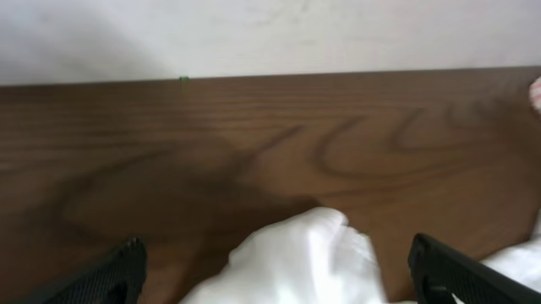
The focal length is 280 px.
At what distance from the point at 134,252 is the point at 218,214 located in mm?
110

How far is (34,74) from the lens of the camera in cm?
18.8

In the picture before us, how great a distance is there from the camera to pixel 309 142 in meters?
0.263

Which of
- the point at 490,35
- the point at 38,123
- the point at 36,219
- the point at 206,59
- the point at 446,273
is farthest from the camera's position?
the point at 490,35

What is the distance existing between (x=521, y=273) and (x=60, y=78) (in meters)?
0.458

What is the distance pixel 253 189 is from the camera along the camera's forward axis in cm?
21.8

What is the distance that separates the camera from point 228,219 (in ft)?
0.653

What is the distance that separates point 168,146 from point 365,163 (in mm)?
186

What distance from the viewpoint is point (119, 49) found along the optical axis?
195 millimetres

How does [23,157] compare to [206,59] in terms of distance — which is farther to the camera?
[206,59]

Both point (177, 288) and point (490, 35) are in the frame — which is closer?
point (177, 288)

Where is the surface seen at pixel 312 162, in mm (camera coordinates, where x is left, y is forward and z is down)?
(-36, 252, 9)

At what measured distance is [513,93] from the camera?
0.505 metres

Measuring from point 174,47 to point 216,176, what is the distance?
0.105 metres

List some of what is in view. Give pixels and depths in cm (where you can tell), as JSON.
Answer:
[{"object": "clothes", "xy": [308, 262]}, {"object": "white wall", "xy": [254, 39], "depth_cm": 23.5}]

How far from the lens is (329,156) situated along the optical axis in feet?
0.864

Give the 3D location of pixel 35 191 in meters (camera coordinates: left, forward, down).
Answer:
(0.143, 0.164, 0.023)

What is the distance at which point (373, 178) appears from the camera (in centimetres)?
27.1
